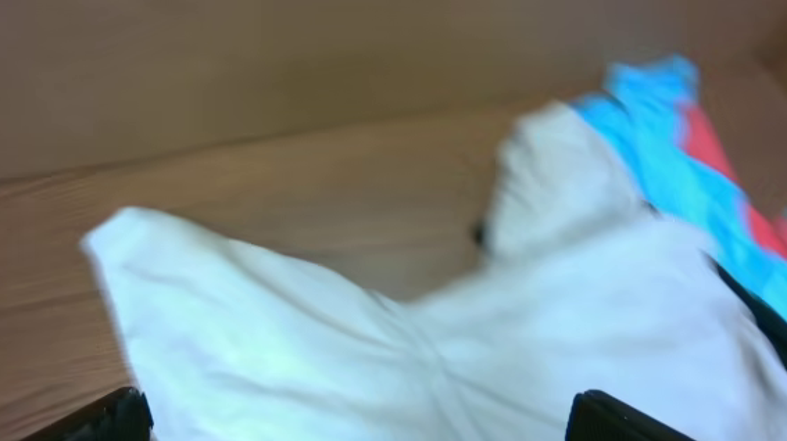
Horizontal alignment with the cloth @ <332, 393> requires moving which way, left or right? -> left
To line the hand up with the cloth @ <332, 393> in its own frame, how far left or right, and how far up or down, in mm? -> left 26, down 232
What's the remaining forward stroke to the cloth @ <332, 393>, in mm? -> 259
